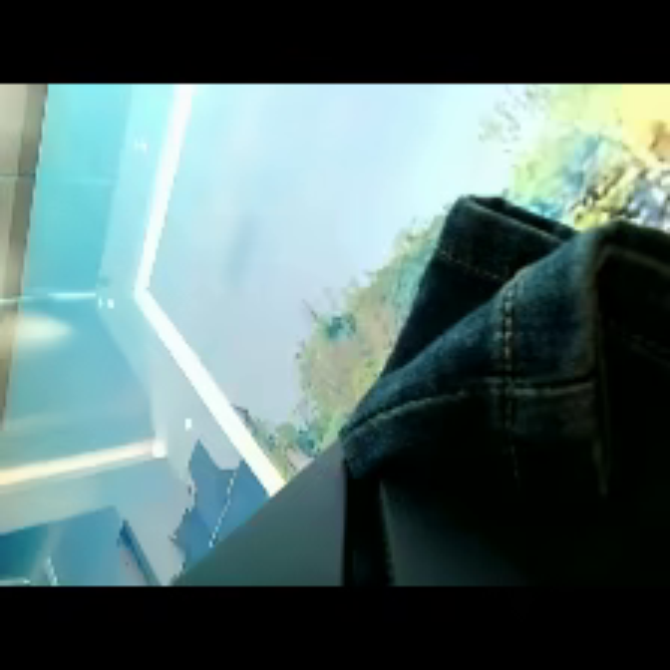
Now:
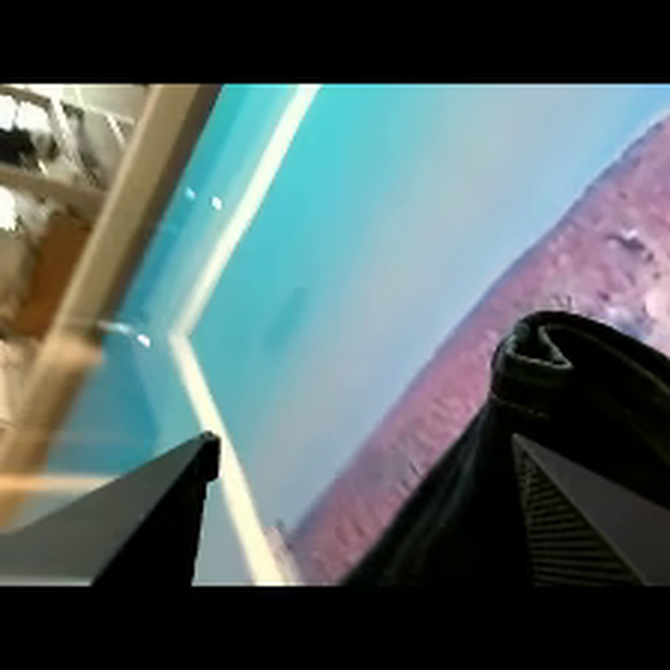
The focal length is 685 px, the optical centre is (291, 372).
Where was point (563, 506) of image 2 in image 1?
on the gripper
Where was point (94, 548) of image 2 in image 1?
on the gripper
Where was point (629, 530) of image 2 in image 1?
on the gripper
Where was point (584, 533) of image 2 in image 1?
on the gripper
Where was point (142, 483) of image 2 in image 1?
on the gripper
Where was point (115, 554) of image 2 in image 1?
on the gripper
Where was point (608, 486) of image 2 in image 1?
on the gripper
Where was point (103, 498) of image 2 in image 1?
on the gripper
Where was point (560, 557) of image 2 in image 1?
on the gripper
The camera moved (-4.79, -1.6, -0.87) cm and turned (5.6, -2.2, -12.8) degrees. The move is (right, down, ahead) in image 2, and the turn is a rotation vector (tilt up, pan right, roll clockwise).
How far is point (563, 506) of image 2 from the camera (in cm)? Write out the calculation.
Same point in image 1: it moves with the camera, so can't triangulate
Estimated depth: about 13.2 cm
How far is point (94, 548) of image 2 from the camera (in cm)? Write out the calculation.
Same point in image 1: it moves with the camera, so can't triangulate
Estimated depth: about 10.8 cm
